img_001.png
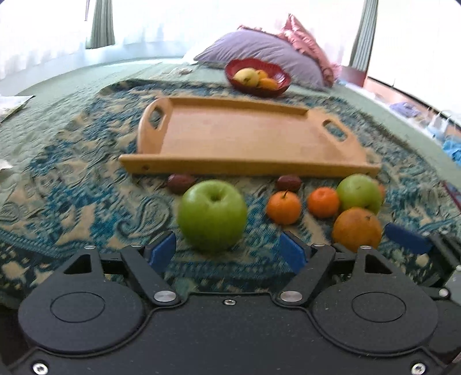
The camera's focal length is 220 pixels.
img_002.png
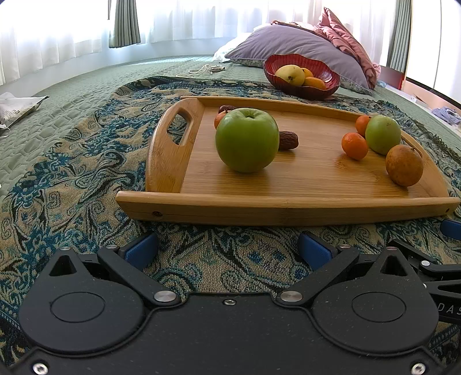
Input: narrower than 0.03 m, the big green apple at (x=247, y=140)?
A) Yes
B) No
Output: B)
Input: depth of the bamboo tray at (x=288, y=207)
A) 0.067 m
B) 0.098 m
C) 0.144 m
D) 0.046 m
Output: C)
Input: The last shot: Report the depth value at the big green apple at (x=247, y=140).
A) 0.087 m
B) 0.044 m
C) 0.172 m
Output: C)
